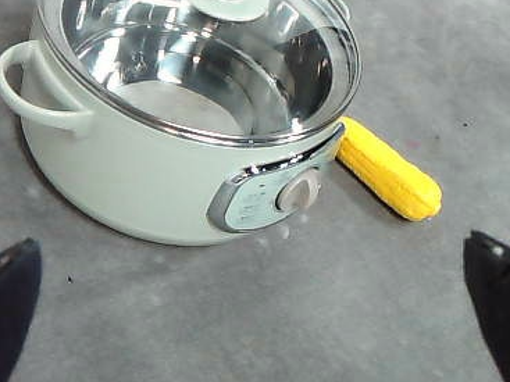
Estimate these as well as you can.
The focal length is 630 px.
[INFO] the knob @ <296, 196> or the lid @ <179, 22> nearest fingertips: The knob.
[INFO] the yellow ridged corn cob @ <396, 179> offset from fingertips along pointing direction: 15in.
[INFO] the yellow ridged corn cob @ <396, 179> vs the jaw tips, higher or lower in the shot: Higher.
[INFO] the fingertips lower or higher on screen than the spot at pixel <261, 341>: Higher.
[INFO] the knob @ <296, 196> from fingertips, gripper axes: 1in to the right, then 5in down, then 11in forward.
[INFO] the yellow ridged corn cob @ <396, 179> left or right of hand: Right.
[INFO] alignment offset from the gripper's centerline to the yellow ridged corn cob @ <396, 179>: 5in to the right, then 7in down.
